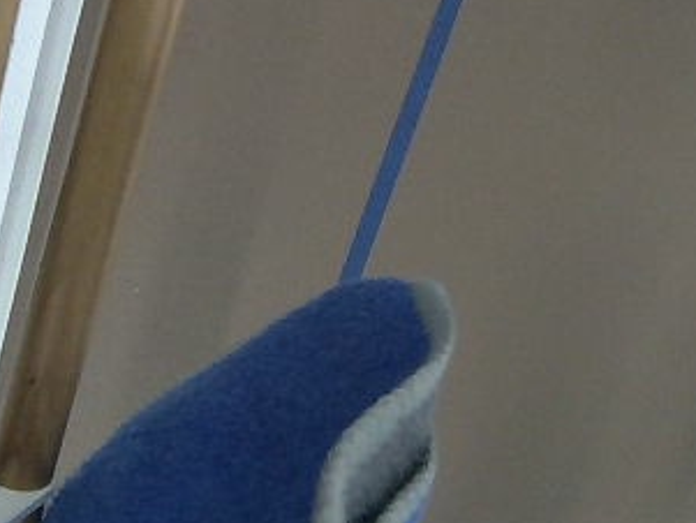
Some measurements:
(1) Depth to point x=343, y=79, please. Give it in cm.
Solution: 36.7 centimeters
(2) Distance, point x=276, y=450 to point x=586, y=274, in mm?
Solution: 351 millimeters
